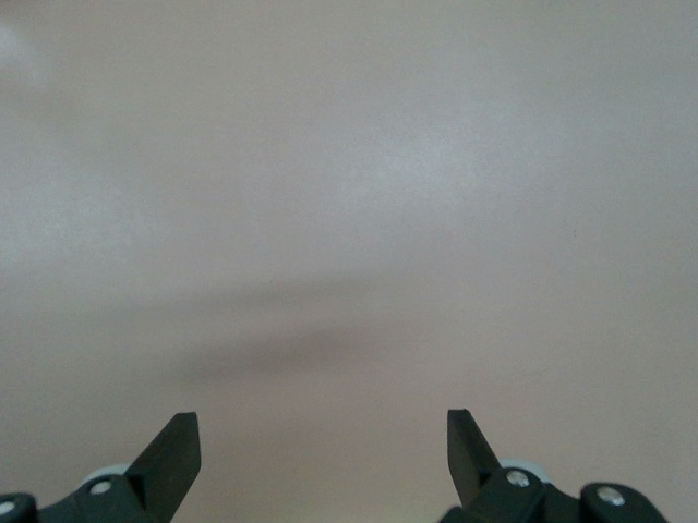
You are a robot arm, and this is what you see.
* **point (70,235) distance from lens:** 634 millimetres
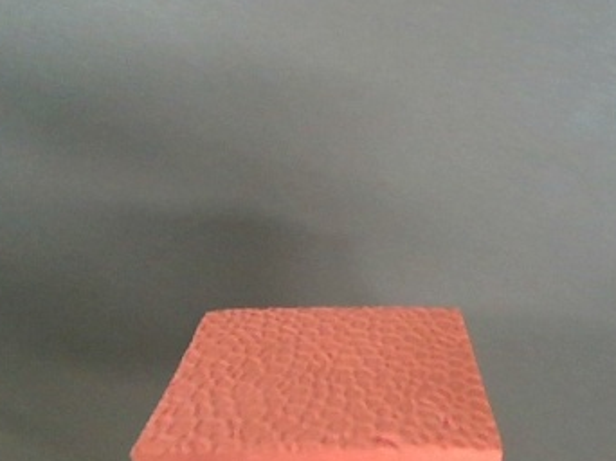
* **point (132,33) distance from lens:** 263 millimetres
